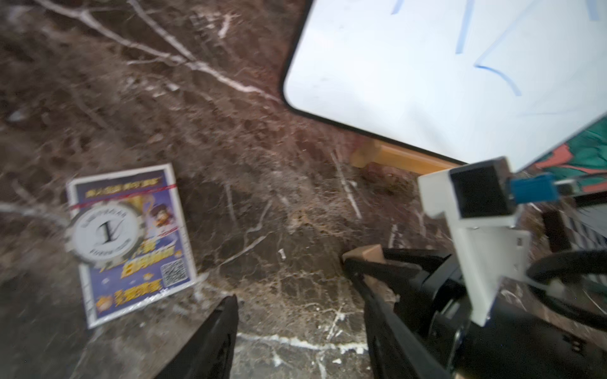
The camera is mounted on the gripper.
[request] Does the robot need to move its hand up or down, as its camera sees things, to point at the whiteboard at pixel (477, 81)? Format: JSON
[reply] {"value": "up"}
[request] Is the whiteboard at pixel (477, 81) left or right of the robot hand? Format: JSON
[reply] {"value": "right"}
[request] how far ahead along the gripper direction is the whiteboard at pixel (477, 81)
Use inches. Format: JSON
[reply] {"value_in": 6.4}
